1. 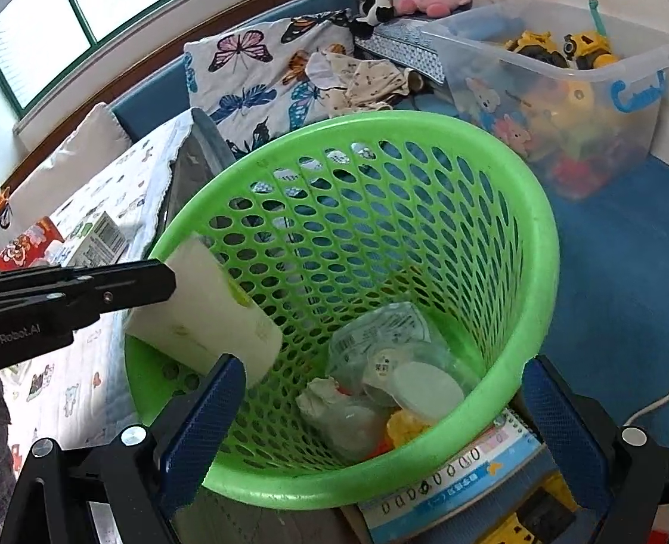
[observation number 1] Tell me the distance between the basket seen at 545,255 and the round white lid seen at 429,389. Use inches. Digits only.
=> 7.9
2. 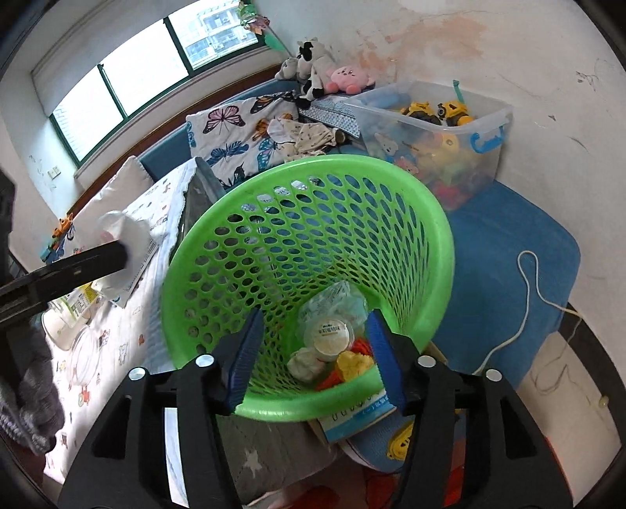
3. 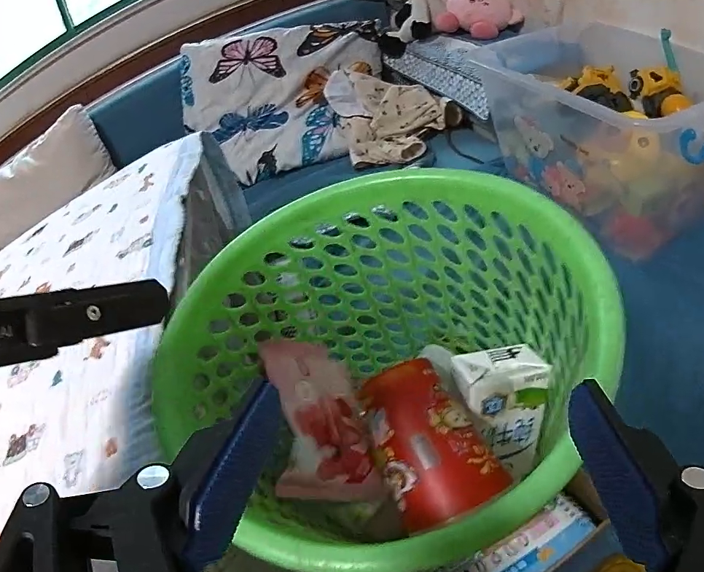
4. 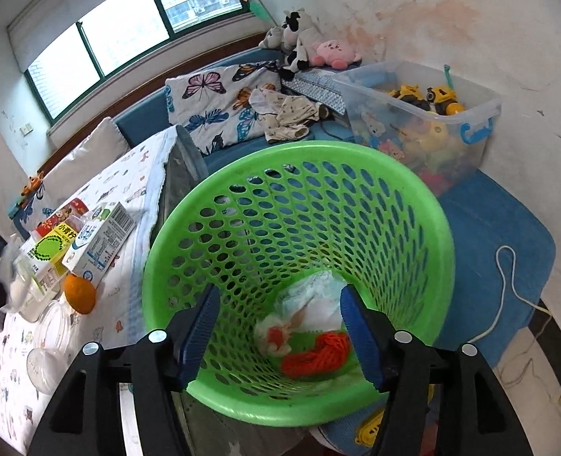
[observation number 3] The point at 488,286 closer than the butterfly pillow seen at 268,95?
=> Yep
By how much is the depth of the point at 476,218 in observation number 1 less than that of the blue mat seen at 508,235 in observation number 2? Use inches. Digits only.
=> 7.6
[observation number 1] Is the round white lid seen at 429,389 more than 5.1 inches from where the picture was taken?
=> Yep
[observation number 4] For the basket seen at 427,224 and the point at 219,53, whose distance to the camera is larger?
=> point at 219,53
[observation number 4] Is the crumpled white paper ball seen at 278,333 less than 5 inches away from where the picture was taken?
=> Nope
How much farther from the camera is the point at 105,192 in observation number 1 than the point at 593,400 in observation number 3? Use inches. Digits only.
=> 15.2
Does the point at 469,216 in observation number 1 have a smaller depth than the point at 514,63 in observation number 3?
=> Yep
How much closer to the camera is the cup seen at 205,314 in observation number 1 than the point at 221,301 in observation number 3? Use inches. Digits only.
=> 4.5
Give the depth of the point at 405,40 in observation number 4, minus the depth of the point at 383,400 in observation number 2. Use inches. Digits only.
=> 10.2
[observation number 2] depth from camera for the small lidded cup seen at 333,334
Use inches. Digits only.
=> 12.8
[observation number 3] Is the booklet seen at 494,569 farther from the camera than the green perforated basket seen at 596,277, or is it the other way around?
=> booklet
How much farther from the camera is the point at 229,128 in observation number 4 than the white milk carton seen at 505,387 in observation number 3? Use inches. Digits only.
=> 28.5
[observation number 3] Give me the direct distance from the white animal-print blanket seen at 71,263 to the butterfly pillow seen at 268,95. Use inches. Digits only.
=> 33.8
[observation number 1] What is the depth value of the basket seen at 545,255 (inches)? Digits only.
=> 5.6
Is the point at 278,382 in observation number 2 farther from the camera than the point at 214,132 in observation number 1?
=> Nope
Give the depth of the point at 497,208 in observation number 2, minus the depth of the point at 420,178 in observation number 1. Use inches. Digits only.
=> 8.7
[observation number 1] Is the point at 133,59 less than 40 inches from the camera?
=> Nope
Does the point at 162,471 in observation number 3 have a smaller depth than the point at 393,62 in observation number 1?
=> Yep
